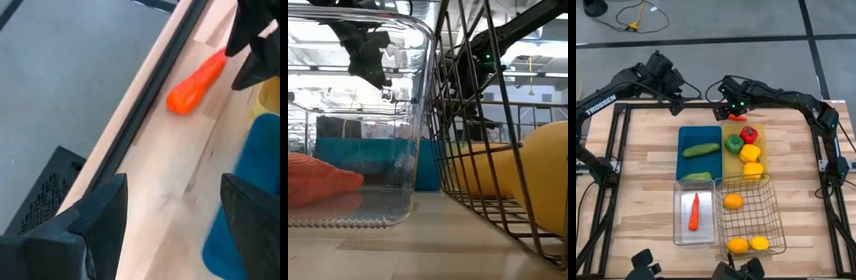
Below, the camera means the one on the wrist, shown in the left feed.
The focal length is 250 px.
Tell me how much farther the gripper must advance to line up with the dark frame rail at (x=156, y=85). About 28.4 cm along the axis.
